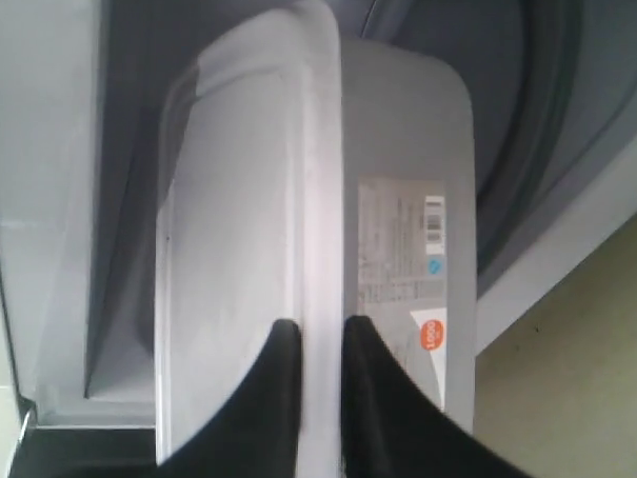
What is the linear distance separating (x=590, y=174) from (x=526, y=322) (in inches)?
4.64

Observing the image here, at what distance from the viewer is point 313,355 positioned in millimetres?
98

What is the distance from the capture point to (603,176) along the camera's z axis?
0.689 feet

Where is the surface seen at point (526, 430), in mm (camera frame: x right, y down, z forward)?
(115, 105, 292)

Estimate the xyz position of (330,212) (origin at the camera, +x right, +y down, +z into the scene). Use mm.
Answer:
(3, -6, 113)

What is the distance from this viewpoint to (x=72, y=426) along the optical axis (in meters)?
0.31

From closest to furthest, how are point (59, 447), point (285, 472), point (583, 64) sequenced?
point (285, 472) → point (583, 64) → point (59, 447)

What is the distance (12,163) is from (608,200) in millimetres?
228

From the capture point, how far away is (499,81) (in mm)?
243

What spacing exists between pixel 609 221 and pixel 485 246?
5.7cm

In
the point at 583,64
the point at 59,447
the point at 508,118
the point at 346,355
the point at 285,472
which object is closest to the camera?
the point at 285,472

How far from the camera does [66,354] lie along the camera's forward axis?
0.27 metres

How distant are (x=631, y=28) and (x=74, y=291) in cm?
25.1

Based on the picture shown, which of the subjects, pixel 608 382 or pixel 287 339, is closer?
pixel 287 339

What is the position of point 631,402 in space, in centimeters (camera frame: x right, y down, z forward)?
(14.0, 7.3, 23.7)

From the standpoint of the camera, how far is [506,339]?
317mm

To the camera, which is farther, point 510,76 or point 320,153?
point 510,76

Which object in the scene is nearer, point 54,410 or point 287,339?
point 287,339

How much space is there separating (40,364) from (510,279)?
23.8 cm

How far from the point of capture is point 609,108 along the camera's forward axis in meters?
0.20

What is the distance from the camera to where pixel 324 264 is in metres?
0.11

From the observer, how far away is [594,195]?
218 millimetres

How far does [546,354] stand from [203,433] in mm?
256
